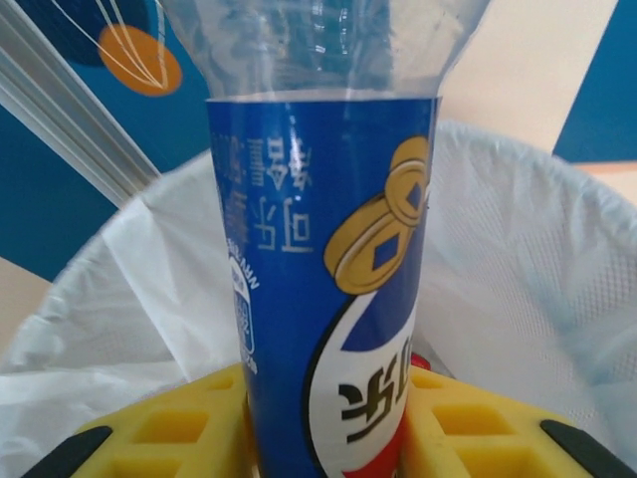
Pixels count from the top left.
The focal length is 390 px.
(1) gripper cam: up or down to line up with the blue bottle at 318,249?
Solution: Up
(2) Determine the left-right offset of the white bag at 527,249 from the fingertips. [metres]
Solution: 0.098 m to the right
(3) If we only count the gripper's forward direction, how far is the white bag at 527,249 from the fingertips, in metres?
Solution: 0.098 m
